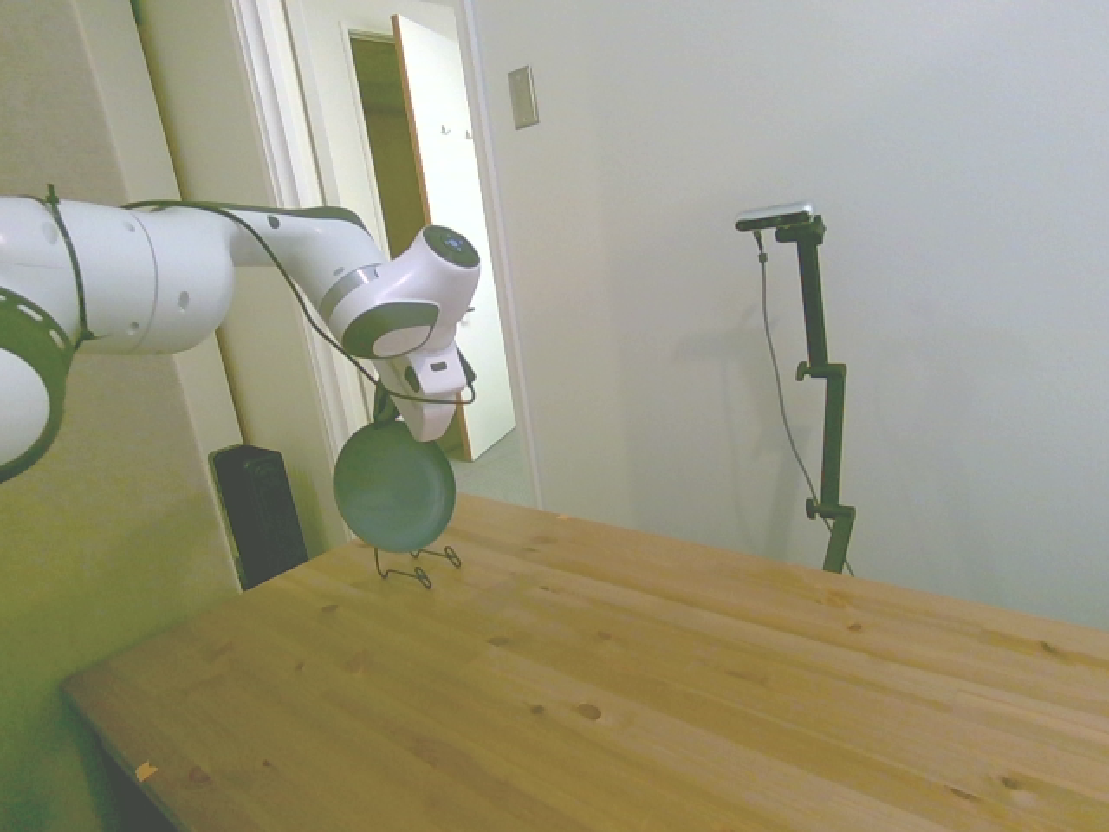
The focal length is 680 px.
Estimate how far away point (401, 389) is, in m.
0.87
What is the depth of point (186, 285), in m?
0.50
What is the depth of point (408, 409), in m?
0.86
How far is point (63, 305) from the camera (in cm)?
44.0
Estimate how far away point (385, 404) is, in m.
0.93
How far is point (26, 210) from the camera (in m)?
0.43
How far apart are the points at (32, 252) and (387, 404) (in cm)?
51.7
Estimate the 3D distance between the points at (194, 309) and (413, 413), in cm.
36.5
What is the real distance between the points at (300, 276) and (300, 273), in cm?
0.4
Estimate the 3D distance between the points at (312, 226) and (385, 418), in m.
0.31
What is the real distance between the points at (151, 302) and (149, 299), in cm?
0.3
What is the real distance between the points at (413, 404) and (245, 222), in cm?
29.7
